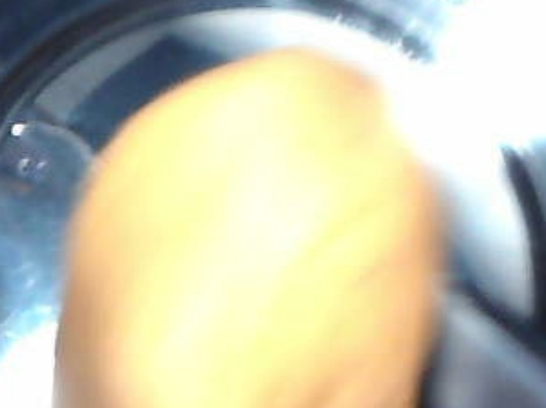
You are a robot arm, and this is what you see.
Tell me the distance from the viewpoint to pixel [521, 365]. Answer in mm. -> 107 mm
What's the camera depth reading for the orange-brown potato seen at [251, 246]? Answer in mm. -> 106 mm
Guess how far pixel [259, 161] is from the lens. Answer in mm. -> 109 mm
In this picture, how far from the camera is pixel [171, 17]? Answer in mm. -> 176 mm
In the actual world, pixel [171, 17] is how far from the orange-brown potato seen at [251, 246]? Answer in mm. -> 86 mm
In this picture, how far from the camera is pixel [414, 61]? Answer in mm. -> 177 mm
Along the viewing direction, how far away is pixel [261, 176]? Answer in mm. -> 109 mm
